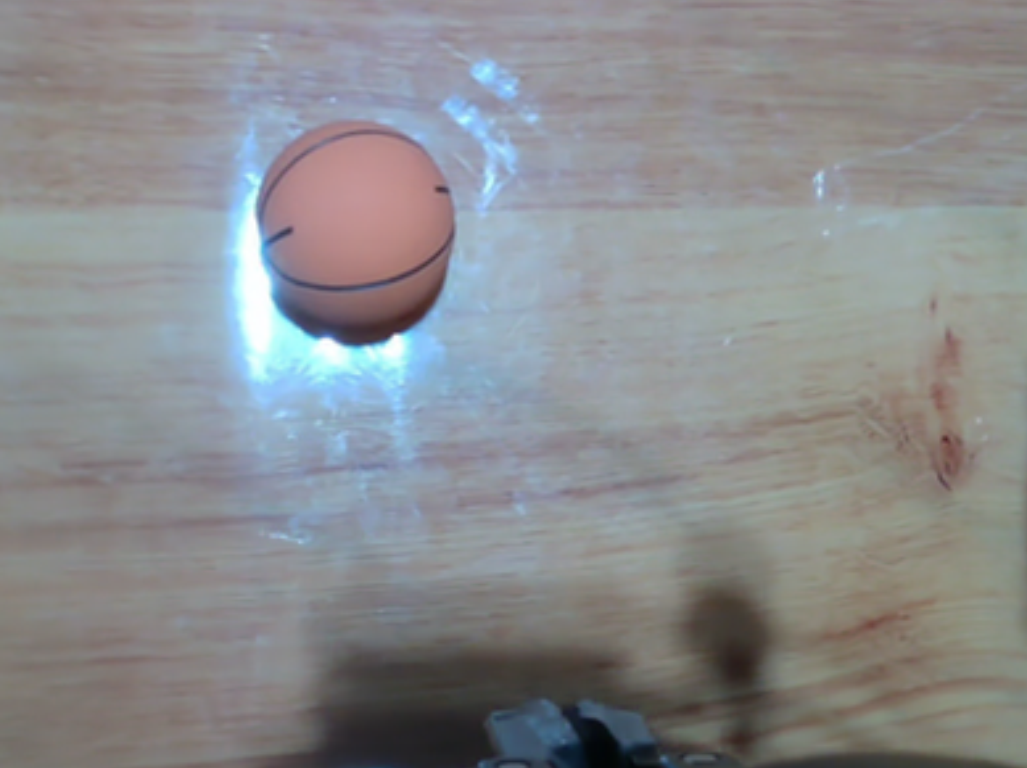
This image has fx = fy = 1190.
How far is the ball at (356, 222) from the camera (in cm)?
34.8
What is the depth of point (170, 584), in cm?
39.1
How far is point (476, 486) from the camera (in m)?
0.39
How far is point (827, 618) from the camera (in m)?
0.39
